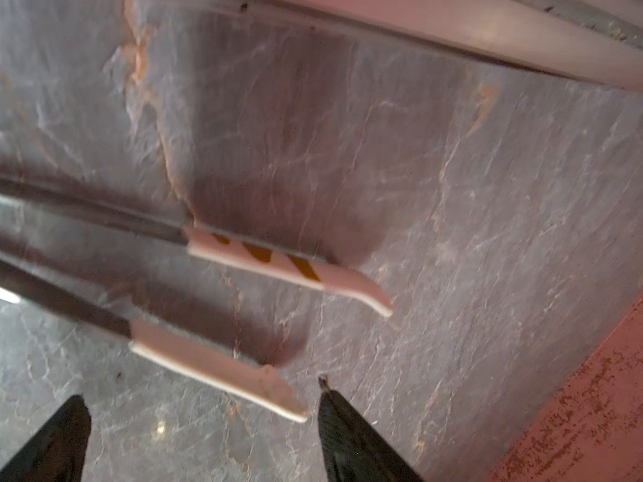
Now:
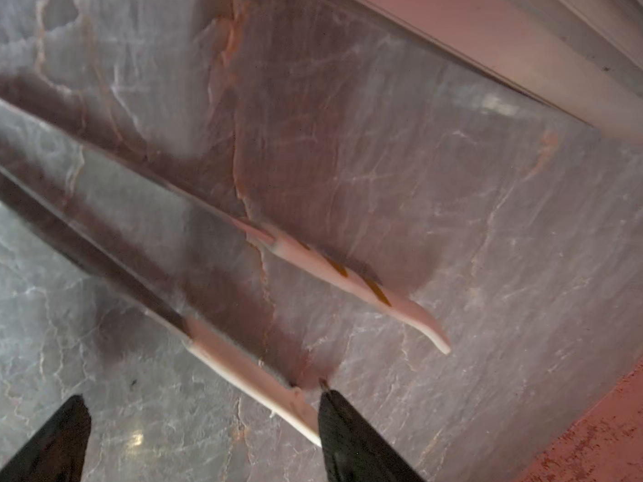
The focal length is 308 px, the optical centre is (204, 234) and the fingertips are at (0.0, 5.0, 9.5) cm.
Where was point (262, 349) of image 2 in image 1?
[235, 330]
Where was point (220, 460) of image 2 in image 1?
[218, 435]
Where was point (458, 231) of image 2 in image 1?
[409, 193]
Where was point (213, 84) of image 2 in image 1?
[131, 104]
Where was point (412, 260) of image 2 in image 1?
[368, 227]
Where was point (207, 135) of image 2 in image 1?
[136, 149]
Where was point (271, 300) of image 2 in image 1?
[233, 284]
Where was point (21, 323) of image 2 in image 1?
[3, 337]
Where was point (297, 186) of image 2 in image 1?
[233, 178]
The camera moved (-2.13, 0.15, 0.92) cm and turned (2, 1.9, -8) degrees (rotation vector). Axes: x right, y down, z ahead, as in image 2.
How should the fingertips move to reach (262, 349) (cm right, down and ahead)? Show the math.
Same point in image 1: (235, 330)
Lens distortion: small
Corrected for the turn = (235, 330) rotated by (-2, -1.9, 8) degrees = (211, 344)
Disparity in x = 211 − 262 = -51 px
Pixels from centre = 211 − 204 = 7 px
Depth = (focal length × move right − pixels from centre × move ahead) ÷ disparity = (308 × (-2.13) − 7 × 0.92) ÷ (-51) = (-656.04 − 6.44) ÷ (-51) = -662.48 ÷ (-51) = 13.0 cm
Right of the camera ≈ 2.5 cm
Down from the camera ≈ 4.6 cm
Offset = (right, down, depth) − fingertips = (2.5, 4.6, 13.0) − (0.0, 5.0, 9.5) = (2.5, -0.4, 3.5) cm
Between the fingers? no
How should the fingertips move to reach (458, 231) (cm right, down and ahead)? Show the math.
Same point in image 1: (409, 193)
Lens distortion: small
Corrected for the turn = (409, 193) rotated by (-2, -1.9, 8) degrees = (397, 232)
Disparity in x = 397 − 458 = -61 px
Pixels from centre = 397 − 204 = 193 px
Depth = (focal length × move right − pixels from centre × move ahead) ÷ disparity = (308 × (-2.13) − 193 × 0.92) ÷ (-61) = (-656.04 − 177.56) ÷ (-61) = -833.6 ÷ (-61) = 13.7 cm
Right of the camera = (x − centre x) × depth ÷ focal length = (458 − 204) × 13.7 ÷ 308 = 11.3 cm
Down from the camera = (y − centre y) × depth ÷ focal length = (231 − 234) × 13.7 ÷ 308 = -0.1 cm
Offset = (right, down, depth) − fingertips = (11.3, -0.1, 13.7) − (0.0, 5.0, 9.5) = (11.3, -5.1, 4.2) cm
Between the fingers? no
